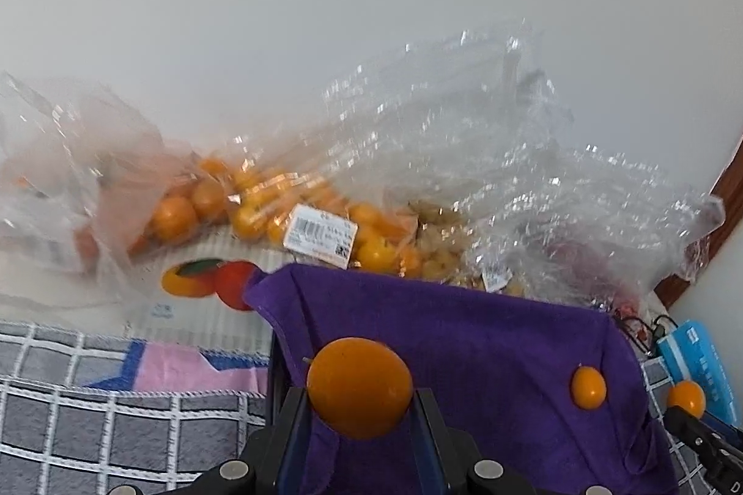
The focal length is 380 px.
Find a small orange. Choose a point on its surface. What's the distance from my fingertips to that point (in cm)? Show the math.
Where the fingertips would meet: pixel (358, 400), depth ≈ 13.1 cm
Small orange: pixel (360, 387), depth ≈ 10.2 cm
Forward = object depth - fingertip depth = 10.2 - 13.1 = -2.9 cm
Right of the fingertips ≈ 0.1 cm
Down from the fingertips ≈ -1.1 cm
Straight-line distance = √(forward² + right² + down²) = √((-2.9)² + 0.1² + (-1.1)²) = 3.1 cm
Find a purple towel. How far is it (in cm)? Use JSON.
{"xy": [496, 360], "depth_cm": 28.8}
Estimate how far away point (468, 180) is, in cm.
30.7
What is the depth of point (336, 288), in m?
0.26
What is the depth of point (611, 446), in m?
0.26
